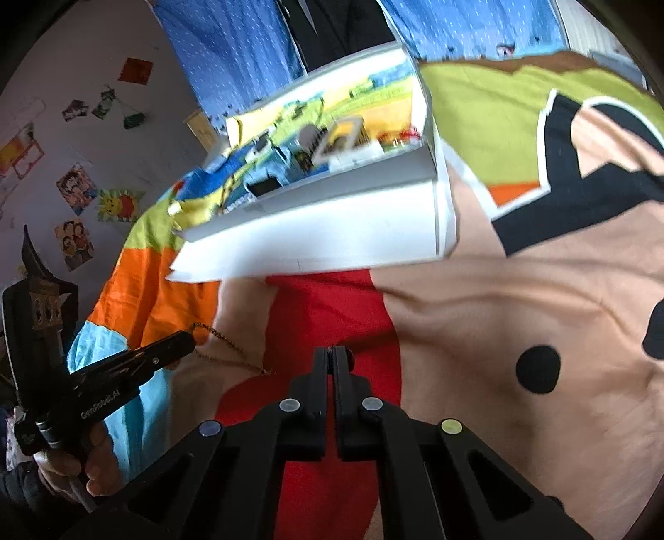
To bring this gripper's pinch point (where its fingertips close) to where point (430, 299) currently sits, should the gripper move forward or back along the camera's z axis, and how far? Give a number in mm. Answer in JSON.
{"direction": "forward", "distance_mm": 22}

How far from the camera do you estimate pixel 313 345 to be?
188 millimetres

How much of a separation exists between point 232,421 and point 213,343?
0.116m

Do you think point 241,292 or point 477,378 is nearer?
point 477,378

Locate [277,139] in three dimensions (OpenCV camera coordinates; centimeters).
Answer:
(-7.0, -21.0, 31.0)

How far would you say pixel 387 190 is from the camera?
0.187 meters

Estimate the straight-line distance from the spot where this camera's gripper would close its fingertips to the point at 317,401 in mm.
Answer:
49

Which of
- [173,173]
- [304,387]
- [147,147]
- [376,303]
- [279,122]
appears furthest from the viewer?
[173,173]

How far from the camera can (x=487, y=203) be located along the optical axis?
164 mm

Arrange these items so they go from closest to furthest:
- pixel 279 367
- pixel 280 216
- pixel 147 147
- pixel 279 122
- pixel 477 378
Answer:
pixel 477 378 → pixel 279 367 → pixel 280 216 → pixel 279 122 → pixel 147 147

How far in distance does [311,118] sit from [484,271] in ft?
0.935

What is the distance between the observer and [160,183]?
5.682 ft

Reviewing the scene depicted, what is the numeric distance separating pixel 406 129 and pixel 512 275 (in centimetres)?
15.2

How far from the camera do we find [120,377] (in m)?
0.109

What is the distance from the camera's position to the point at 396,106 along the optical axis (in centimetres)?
20.5

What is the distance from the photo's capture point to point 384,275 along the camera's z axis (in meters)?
0.178

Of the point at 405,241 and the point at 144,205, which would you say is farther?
the point at 144,205

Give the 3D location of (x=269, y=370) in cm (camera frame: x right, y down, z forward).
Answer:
(-4.7, 6.6, 19.8)

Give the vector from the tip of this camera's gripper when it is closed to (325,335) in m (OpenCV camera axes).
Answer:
(-0.003, -0.003, 0.057)

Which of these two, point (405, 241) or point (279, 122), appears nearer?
point (405, 241)

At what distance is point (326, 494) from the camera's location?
0.098 meters

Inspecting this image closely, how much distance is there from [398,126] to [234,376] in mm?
261

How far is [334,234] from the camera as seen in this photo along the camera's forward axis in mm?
207

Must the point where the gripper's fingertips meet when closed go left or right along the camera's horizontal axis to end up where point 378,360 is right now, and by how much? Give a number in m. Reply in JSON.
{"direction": "right", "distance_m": 0.031}

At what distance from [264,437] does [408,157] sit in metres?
0.170

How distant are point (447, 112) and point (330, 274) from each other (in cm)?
19.5

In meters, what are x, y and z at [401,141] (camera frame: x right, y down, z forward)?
(0.062, -0.125, 0.184)
